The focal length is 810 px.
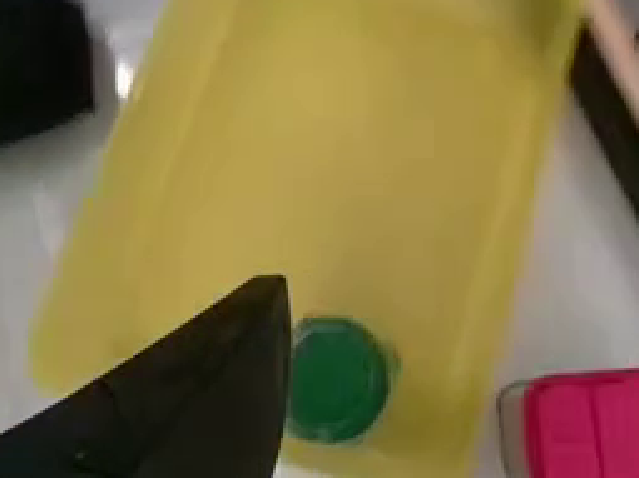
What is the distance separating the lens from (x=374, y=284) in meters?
0.404

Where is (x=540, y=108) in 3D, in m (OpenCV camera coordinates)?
(0.110, -0.065, 0.391)

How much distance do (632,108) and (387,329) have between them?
0.169 metres

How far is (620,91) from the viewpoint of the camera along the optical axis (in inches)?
15.93

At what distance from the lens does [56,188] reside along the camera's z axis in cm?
42.7

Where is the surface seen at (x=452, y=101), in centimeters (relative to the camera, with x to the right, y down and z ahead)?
(7.1, -7.3, 42.0)

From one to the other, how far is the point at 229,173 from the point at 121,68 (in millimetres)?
84

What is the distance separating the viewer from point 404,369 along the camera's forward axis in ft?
1.294

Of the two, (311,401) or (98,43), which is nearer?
(311,401)

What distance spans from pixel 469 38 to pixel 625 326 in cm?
17.0

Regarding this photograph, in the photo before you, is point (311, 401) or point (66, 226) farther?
point (66, 226)

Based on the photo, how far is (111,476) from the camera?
2.40 inches

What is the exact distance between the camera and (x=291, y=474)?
390 mm

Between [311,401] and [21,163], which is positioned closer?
[311,401]

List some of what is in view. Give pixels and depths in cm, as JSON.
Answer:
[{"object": "small red box", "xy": [605, 431], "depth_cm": 30.4}]

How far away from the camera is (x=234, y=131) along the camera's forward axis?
1.396 ft

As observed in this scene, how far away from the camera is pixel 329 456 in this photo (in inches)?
14.79

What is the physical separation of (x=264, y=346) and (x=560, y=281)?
1.088 feet
